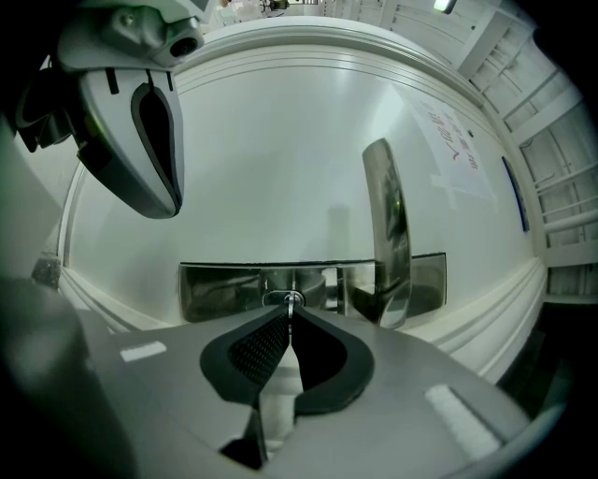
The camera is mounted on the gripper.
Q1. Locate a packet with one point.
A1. I don't see a packet.

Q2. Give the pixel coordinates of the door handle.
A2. (388, 224)

